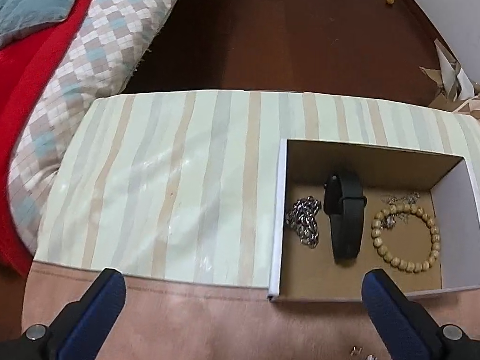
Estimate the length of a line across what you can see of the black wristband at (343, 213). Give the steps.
True span ≈ 7.7 cm
Edges: (338, 263), (348, 171)
Span in the image = √((348 - 338)² + (263 - 171)²) = 93 px
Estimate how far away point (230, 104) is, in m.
0.326
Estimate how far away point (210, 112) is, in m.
0.322
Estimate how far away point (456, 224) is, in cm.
21.4
